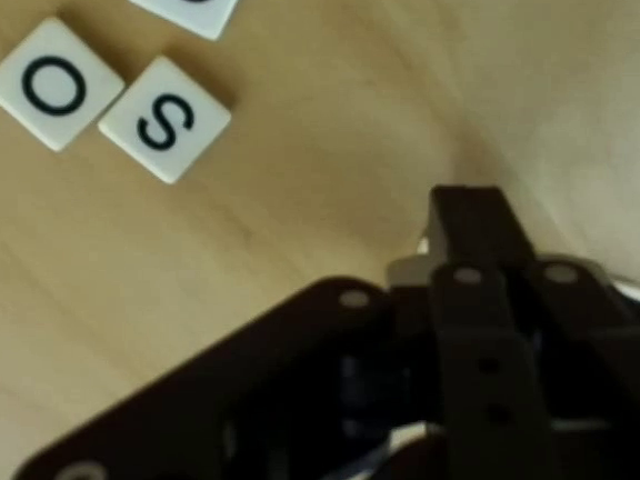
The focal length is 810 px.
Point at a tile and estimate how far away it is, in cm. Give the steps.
Pixel: (50, 82)
Edges: (16, 48), (90, 121)
Size in pixels = √((90 − 16)² + (121 − 48)²) = 104 px
Actual size ≈ 1.9 cm
Depth = focal length × actual size ÷ size in pixels = 810 × 1.9 ÷ 104 = 14.8 cm
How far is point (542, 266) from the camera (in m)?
0.13
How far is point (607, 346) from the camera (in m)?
0.10
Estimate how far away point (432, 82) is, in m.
0.17
